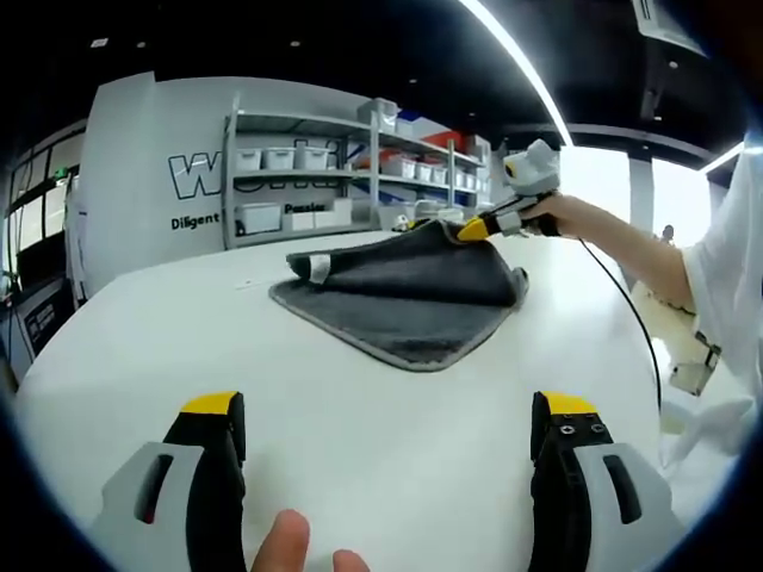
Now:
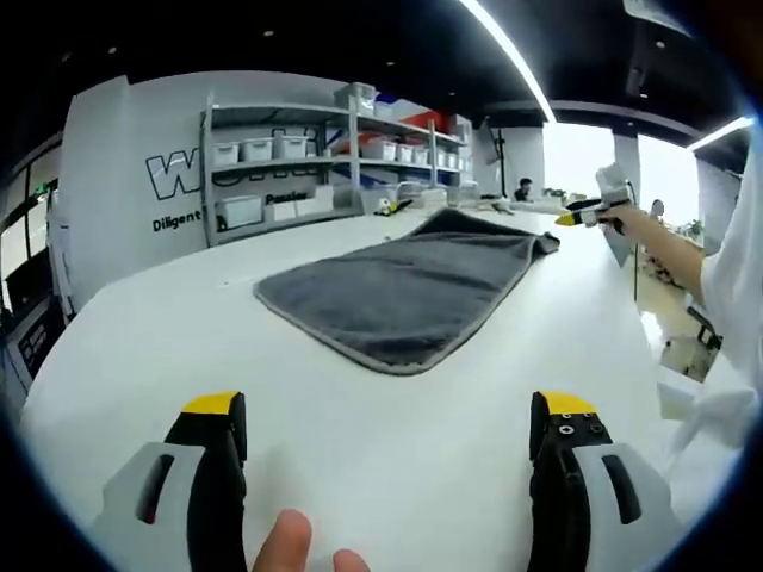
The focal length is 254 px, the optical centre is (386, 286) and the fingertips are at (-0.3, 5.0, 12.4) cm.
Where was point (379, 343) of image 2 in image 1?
[399, 343]
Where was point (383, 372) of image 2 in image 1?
[404, 369]
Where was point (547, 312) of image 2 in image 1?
[556, 321]
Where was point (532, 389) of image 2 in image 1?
[534, 390]
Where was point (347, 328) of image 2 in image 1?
[367, 328]
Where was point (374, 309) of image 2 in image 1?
[393, 312]
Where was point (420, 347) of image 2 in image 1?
[439, 348]
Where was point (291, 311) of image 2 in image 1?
[311, 312]
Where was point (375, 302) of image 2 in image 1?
[393, 305]
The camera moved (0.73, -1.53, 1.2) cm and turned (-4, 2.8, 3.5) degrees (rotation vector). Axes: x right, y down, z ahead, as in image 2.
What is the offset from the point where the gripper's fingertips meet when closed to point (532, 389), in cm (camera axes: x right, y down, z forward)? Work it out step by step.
In image 1: (534, 390)
Lens distortion: large, but it mostly cancels out here
Without the rotation = (534, 390) rotated by (4, -2.8, -3.5) degrees = (520, 359)
Parallax in y = 359 - 389 = -30 px
Pixels from centre = 359 - 286 = 73 px
Depth = (focal length * move down - pixels from centre * move ahead) / parallax = (254 * (-1.53) - 73 * 1.2) / (-30) = (-388.62 - 87.6) / (-30) = -476.22 / (-30) = 15.9 cm
Right of the camera: about 11.2 cm
Down from the camera: about 7.9 cm
From the fingertips = (right, down, depth) - fingertips = (11.2, 7.9, 15.9) - (-0.3, 5.0, 12.4) = (11.5, 2.9, 3.5) cm
Between the fingers? no
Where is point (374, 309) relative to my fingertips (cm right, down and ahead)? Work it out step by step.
In image 1: (393, 312)
Lens distortion: small
Without the rotation = (393, 312) rotated by (4, -2.8, -3.5) degrees = (382, 294)
Parallax in y = 294 - 309 = -15 px
Pixels from centre = 294 - 286 = 8 px
Depth = (focal length * move down - pixels from centre * move ahead) / parallax = (254 * (-1.53) - 8 * 1.2) / (-15) = (-388.62 - 9.6) / (-15) = -398.22 / (-15) = 26.5 cm
Right of the camera = (x - centre x) * depth / focal length = (374 - 386) * 26.5 / 254 = -1.3 cm
Down from the camera = (y - centre y) * depth / focal length = (309 - 286) * 26.5 / 254 = 2.4 cm
From the fingertips = (right, down, depth) - fingertips = (-1.3, 2.4, 26.5) - (-0.3, 5.0, 12.4) = (-1.0, -2.6, 14.1) cm
Between the fingers? no
